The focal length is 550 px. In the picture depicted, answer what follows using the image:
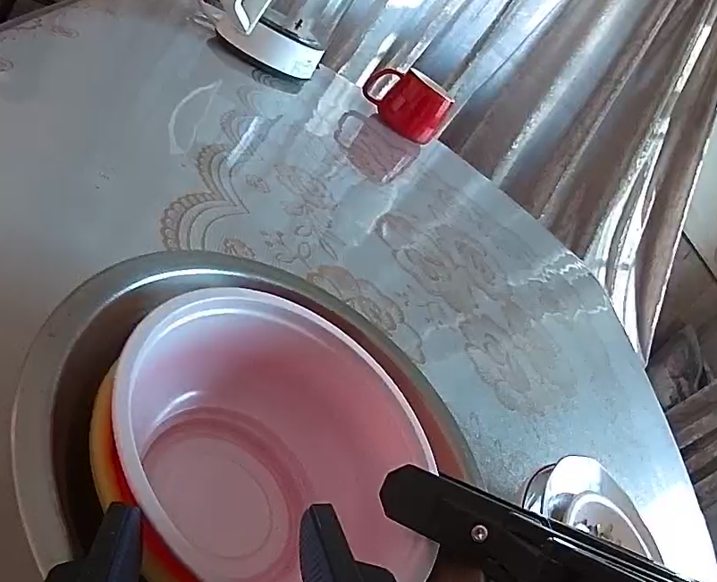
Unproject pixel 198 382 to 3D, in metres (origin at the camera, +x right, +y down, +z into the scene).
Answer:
(-0.055, 0.031, 0.180)

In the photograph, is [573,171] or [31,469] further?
[573,171]

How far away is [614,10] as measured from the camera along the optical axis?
5.191 ft

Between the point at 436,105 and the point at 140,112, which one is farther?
the point at 436,105

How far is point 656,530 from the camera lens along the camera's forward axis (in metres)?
0.471

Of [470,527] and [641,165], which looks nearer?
[470,527]

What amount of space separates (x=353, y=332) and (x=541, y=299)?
486 mm

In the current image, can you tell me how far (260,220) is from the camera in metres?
0.355

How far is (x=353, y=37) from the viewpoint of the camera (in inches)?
67.71

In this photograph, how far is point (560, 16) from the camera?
166.6 cm

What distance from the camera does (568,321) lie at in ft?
2.211

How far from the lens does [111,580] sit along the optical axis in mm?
75

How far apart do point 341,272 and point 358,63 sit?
1601 millimetres

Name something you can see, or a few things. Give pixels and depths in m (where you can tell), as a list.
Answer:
- red mug (413, 103): 0.741 m
- glass kettle (288, 9)
- pink tint (252, 429): 0.195 m
- steel basin (46, 393): 0.118 m
- red bowl (172, 572): 0.110 m
- yellow bowl (105, 456): 0.118 m

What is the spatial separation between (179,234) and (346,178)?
0.811 ft

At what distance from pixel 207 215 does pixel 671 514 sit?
590 millimetres

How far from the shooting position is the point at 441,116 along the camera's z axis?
0.762m

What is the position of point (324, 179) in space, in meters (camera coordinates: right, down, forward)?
(-0.027, -0.097, 0.473)
